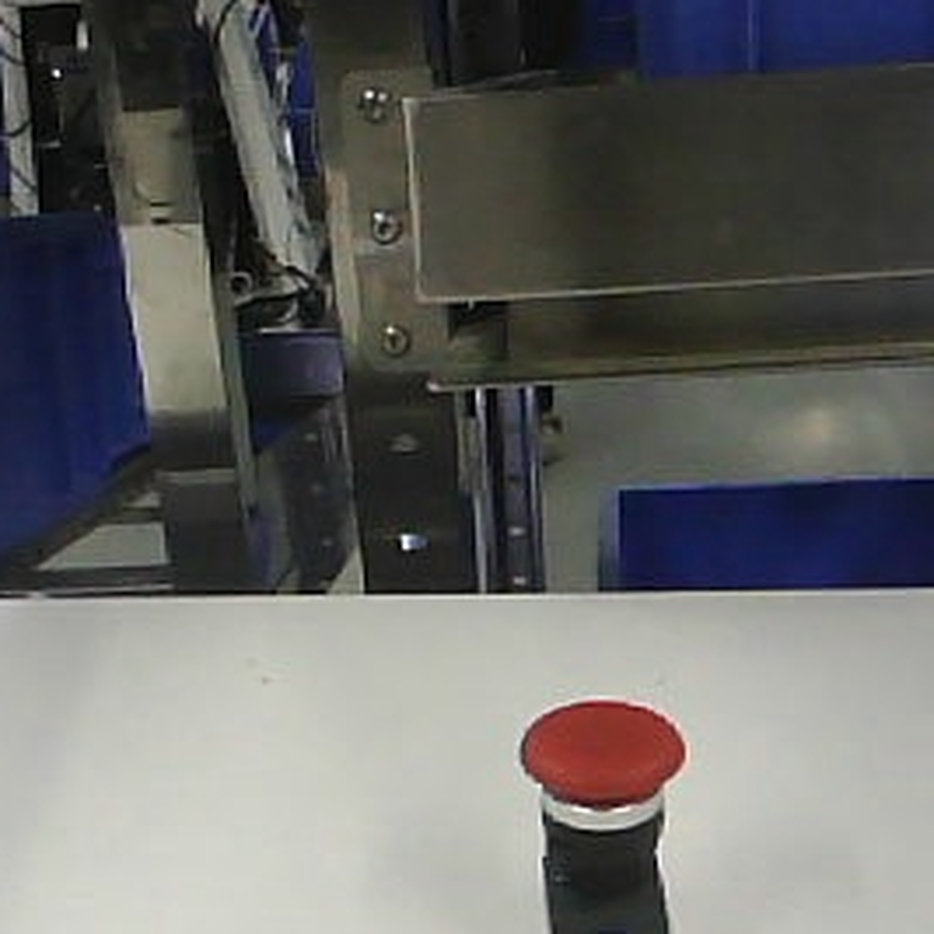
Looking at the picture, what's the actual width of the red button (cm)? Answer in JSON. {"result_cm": 3.7}
